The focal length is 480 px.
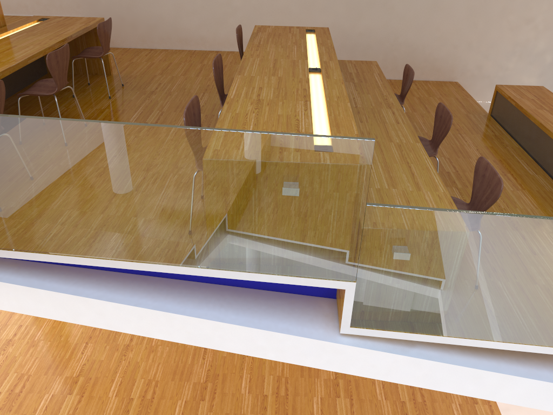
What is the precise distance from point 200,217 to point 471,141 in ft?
11.3

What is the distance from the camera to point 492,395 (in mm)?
2631

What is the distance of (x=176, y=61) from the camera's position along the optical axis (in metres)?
5.96

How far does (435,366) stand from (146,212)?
5.64 ft

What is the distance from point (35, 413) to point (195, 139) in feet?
13.8

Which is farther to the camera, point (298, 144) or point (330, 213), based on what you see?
point (330, 213)

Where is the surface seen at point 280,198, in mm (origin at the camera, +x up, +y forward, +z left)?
(41, 2217, -16)

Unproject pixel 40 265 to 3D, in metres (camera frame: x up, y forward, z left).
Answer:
(-0.34, 2.79, 1.38)

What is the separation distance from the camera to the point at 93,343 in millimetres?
5654

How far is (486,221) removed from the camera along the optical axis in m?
2.15

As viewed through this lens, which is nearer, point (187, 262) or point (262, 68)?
point (187, 262)

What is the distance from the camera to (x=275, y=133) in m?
2.06

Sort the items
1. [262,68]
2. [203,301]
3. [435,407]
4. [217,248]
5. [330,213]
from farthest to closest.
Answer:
[435,407] → [262,68] → [203,301] → [217,248] → [330,213]

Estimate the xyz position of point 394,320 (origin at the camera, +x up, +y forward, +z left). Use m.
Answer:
(-0.59, 2.52, -0.62)

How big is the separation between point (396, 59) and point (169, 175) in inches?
199

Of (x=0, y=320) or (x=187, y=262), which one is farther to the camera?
(x=0, y=320)

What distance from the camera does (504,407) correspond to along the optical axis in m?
4.86

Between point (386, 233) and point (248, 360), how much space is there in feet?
11.6

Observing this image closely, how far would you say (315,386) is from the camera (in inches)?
198

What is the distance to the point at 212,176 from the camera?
220cm

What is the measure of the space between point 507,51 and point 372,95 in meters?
3.40

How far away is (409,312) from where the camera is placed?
248 centimetres

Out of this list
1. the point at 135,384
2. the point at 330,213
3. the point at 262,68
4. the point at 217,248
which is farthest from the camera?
the point at 135,384
